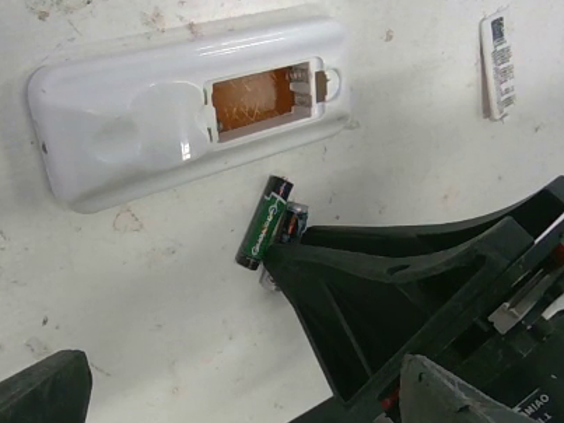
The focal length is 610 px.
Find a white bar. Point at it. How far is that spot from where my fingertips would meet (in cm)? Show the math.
Where the fingertips would meet: pixel (243, 363), depth ≈ 14.9 cm
White bar: pixel (136, 126), depth ≈ 20.1 cm
Forward = object depth − fingertip depth = 20.1 − 14.9 = 5.2 cm
Right of the fingertips ≈ -3.7 cm
Down from the fingertips ≈ -7.3 cm
Straight-line distance = √(forward² + right² + down²) = √(5.2² + (-3.7)² + (-7.3)²) = 9.7 cm
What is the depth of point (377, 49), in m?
0.284
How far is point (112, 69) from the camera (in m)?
0.196
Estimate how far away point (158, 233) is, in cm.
24.7
